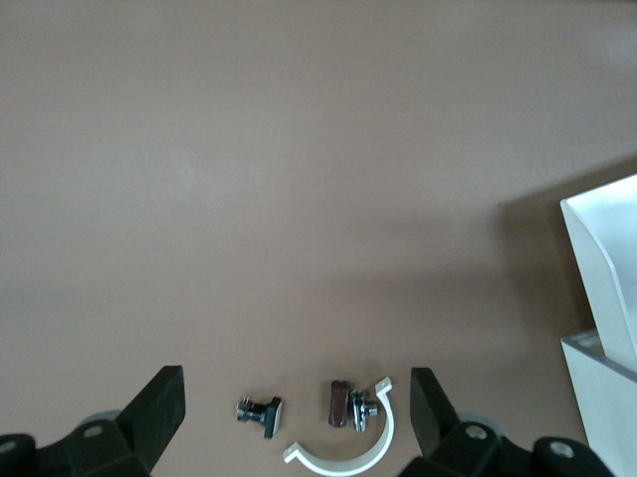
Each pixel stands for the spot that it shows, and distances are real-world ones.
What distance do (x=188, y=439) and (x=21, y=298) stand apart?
32.5 cm

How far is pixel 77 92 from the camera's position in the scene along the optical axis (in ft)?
1.747

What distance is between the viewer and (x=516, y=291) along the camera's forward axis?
57.5 cm

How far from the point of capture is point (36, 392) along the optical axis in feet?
1.888

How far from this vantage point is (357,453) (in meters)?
0.595

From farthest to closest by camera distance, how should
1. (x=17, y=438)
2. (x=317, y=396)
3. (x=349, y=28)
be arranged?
(x=317, y=396), (x=349, y=28), (x=17, y=438)

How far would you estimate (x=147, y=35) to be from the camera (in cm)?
52.7

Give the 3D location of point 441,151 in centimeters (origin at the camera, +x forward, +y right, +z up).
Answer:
(55.2, 17.2, 13.1)

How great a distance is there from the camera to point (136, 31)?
52.6 centimetres

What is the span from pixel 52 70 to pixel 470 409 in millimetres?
784

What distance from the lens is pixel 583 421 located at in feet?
1.938

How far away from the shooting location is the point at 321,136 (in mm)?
546

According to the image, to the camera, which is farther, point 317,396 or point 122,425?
point 317,396

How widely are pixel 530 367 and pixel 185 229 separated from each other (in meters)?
0.558

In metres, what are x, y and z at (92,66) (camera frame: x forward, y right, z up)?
(0.529, -0.318, 0.245)

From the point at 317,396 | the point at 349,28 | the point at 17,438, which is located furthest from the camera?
the point at 317,396

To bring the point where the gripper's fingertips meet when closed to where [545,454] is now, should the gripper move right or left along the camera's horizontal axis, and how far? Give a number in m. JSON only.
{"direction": "right", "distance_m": 0.065}

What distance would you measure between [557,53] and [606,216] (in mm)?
243

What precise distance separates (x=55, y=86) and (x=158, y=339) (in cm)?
38.5

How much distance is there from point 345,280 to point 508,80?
1.205 feet

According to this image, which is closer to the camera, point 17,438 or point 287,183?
point 17,438

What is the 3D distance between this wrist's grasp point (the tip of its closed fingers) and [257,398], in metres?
0.463

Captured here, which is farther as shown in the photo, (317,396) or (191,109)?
(317,396)

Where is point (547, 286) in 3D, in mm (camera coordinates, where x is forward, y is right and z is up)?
(575, 340, -66)

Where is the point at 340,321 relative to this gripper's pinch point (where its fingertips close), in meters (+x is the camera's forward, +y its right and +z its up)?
(0.410, 0.039, -0.055)

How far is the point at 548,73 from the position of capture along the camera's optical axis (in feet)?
1.783

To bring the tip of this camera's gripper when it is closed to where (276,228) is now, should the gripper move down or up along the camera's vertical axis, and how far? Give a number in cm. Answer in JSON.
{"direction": "up", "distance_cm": 8.4}
